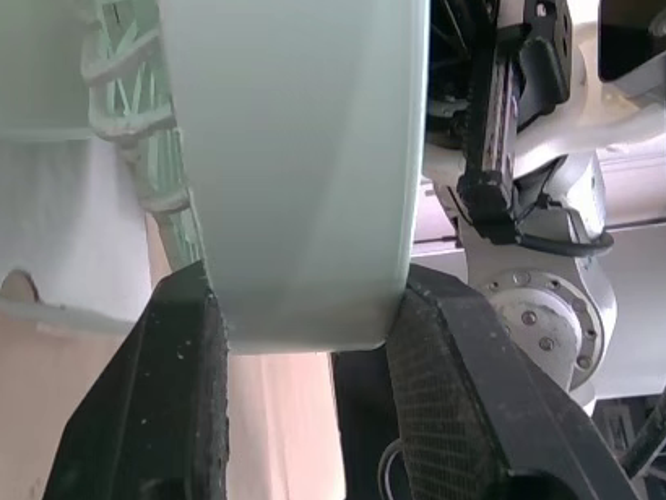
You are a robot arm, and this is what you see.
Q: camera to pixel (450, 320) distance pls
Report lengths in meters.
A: Somewhere near 0.074 m.
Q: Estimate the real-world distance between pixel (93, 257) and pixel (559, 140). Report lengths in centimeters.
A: They're about 13.4 cm apart.
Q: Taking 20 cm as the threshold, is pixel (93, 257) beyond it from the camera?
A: No
